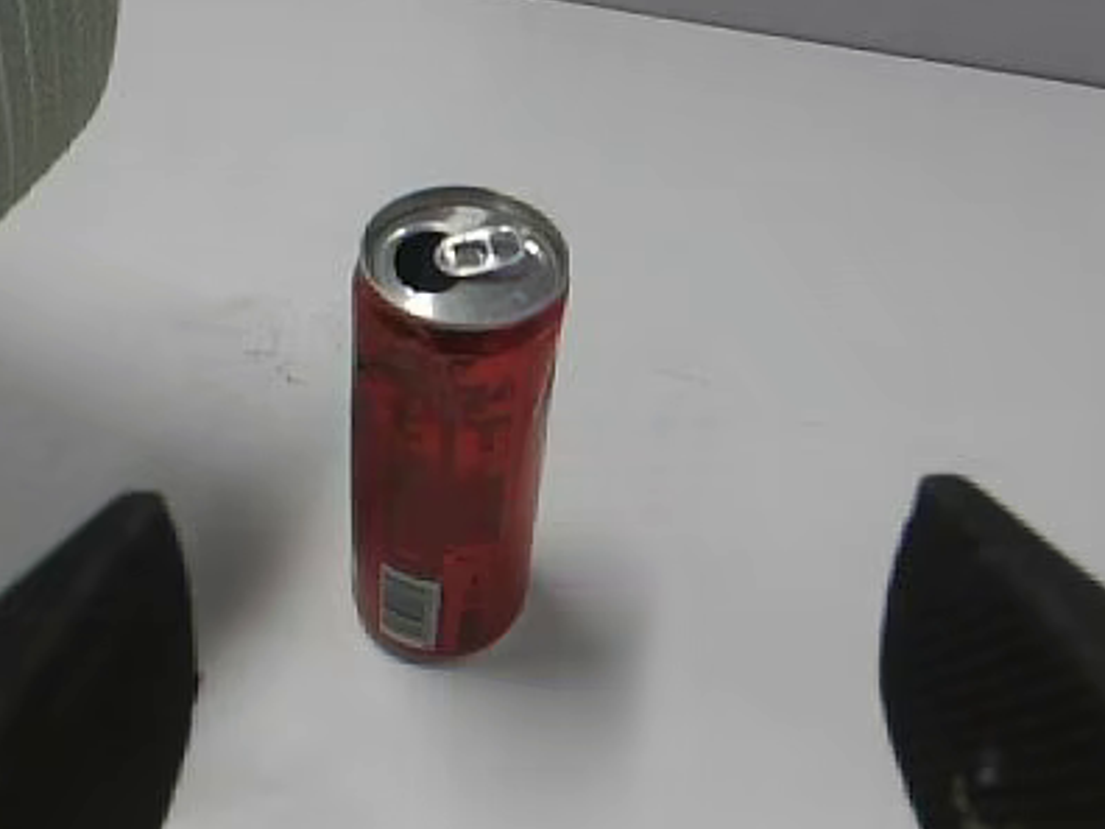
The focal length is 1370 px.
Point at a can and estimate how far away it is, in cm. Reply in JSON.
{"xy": [459, 288], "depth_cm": 33.6}
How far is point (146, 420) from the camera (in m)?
0.491
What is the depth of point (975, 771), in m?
0.104
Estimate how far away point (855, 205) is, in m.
0.630
